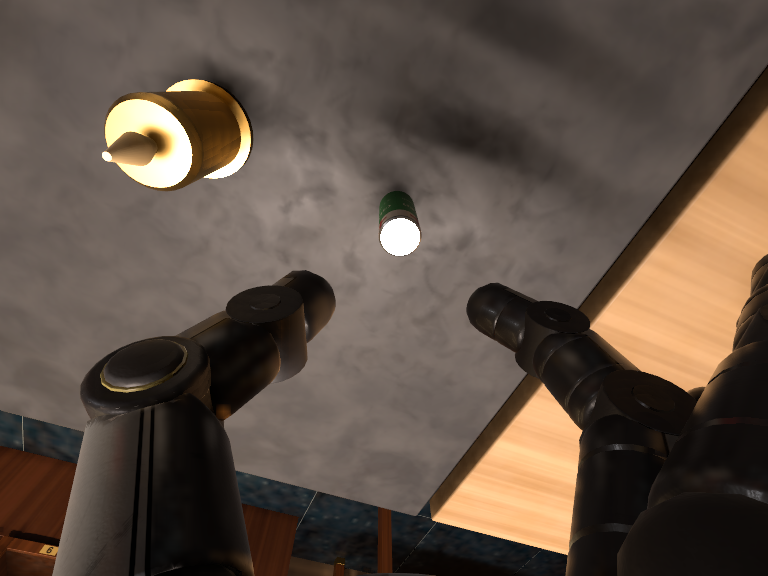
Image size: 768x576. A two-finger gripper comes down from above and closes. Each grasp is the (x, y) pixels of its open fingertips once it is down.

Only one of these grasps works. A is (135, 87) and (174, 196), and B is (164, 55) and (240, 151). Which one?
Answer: A

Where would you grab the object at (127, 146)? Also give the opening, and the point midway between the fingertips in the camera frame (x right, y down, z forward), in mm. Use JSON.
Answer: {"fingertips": [[111, 80], [180, 203]], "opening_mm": 61, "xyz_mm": [-119, -72, 191]}

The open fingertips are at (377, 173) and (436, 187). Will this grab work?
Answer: No

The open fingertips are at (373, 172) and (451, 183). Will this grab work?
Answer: No

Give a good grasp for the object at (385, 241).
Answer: [[363, 225], [433, 216]]

